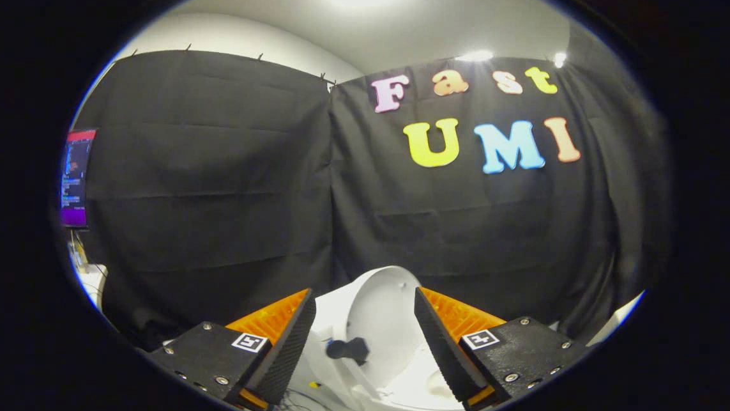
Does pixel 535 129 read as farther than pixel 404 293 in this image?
Yes

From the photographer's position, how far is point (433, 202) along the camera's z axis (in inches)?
42.07

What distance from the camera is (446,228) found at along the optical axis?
1.014m

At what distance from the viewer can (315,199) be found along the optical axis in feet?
4.099

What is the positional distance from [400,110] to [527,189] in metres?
0.970

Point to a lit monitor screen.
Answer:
[75, 178]

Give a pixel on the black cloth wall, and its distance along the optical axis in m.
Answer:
(221,177), 0.838 m

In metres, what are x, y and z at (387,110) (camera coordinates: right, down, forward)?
(0.153, -0.752, 1.310)

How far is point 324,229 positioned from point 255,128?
81.6cm

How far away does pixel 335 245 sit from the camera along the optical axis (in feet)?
4.248

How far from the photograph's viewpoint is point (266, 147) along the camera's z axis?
105.8cm

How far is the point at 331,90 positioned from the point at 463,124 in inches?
45.46

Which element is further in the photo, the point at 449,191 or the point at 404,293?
the point at 449,191

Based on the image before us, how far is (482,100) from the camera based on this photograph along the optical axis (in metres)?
1.019

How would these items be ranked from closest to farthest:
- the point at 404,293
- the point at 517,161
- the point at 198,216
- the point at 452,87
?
the point at 404,293
the point at 198,216
the point at 517,161
the point at 452,87

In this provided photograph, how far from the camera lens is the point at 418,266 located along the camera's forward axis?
1.046m

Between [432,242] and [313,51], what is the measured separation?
2.832 m

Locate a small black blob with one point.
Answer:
[347,348]

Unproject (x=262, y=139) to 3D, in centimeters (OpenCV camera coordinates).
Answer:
(-58.9, -43.3, 104.0)

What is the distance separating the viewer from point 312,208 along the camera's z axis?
122.4cm
